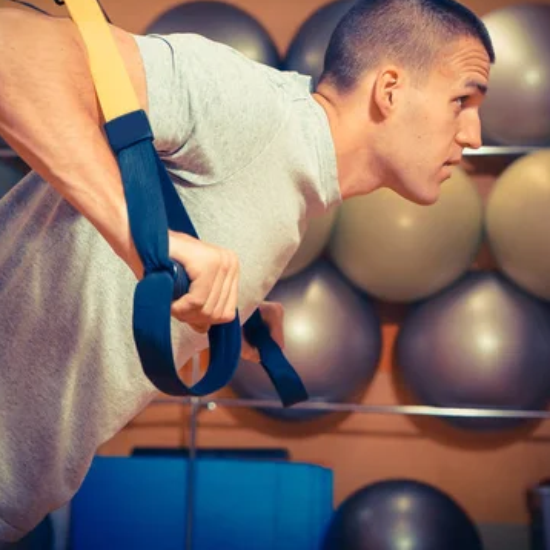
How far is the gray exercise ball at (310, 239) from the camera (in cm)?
257.0
